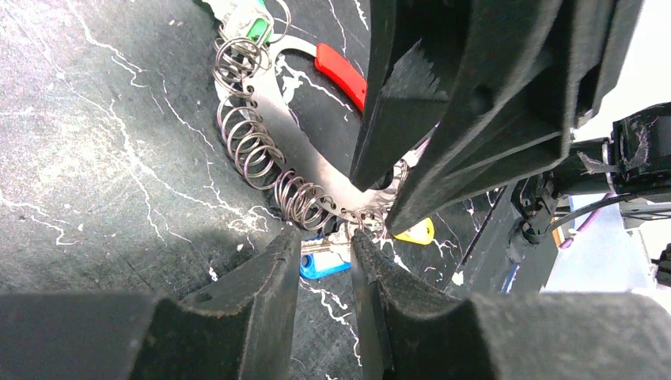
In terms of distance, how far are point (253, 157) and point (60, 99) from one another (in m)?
0.082

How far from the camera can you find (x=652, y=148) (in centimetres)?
31.4

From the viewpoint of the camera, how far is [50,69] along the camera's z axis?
0.130 meters

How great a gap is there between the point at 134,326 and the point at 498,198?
36.5 cm

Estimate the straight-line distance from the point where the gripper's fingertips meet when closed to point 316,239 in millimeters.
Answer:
49

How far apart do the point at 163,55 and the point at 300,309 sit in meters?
0.143

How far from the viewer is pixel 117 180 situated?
0.459 ft

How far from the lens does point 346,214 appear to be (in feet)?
0.672

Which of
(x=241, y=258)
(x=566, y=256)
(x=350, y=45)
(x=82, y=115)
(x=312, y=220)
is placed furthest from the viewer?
(x=566, y=256)

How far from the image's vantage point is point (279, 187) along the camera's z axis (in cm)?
18.2

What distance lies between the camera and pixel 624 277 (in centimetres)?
59.2

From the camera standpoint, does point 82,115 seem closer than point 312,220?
Yes

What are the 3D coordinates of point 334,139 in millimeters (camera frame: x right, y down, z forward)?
(3, -34, 214)

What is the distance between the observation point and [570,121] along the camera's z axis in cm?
11.8

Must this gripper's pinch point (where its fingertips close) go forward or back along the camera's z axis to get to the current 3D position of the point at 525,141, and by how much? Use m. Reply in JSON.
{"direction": "back", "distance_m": 0.022}

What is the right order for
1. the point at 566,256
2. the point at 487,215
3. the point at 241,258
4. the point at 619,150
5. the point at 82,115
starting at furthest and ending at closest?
the point at 566,256 > the point at 619,150 > the point at 487,215 > the point at 241,258 > the point at 82,115

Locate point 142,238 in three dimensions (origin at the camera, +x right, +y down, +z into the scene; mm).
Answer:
(-79, 19, 143)

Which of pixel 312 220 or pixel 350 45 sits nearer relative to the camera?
pixel 312 220

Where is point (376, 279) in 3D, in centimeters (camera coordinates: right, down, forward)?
(1.2, 2.2, 8.7)

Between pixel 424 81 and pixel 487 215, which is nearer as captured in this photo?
pixel 424 81

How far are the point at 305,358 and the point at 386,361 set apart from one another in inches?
5.48

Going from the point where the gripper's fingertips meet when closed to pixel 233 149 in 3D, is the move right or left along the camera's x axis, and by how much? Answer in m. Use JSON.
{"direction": "left", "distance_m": 0.046}

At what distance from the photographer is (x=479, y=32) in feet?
0.302

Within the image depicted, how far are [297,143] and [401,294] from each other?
134mm

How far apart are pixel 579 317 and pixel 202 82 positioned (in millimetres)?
172

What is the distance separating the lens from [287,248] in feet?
0.372

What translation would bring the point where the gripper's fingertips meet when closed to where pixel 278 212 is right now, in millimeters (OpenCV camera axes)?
(-25, -7, 35)
